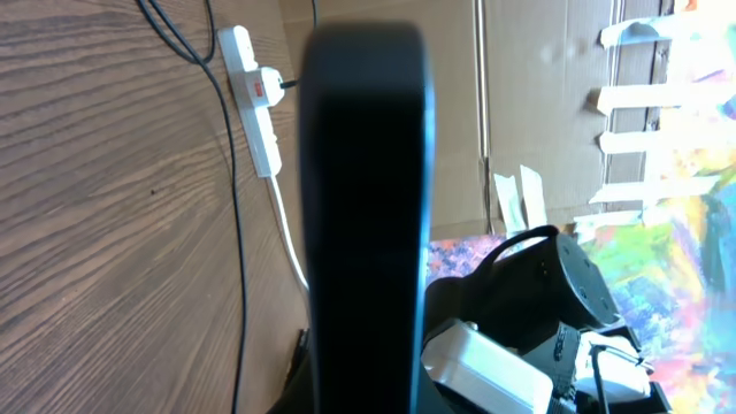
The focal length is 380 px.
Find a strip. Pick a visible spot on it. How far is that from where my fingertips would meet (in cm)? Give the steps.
Where the fingertips would meet: at (364, 340), depth ≈ 9.5 cm
Strip: at (668, 189), depth ≈ 99.0 cm
Forward = object depth - fingertip depth = 99.0 - 9.5 = 89.5 cm
Right of the fingertips ≈ 80.4 cm
Down from the fingertips ≈ -8.4 cm
Straight-line distance = √(forward² + right² + down²) = √(89.5² + 80.4² + (-8.4)²) = 120.6 cm
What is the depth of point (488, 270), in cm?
23.9
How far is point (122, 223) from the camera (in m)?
0.27
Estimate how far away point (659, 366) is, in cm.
122.3
